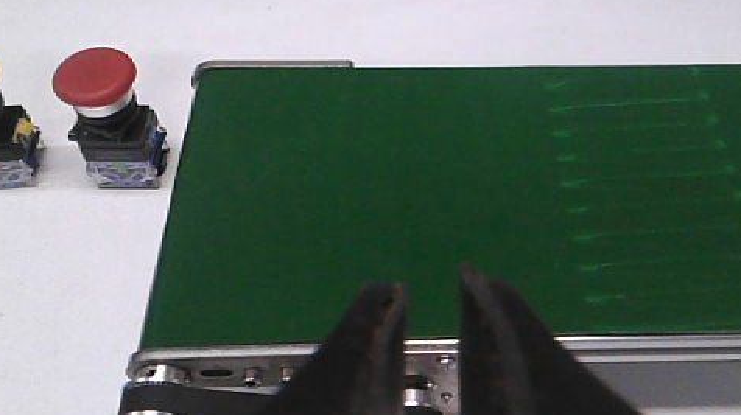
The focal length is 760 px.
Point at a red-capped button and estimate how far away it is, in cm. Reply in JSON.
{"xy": [94, 78], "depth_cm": 36.8}
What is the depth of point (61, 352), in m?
0.358
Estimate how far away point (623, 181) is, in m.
0.343
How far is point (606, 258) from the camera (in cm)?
31.7
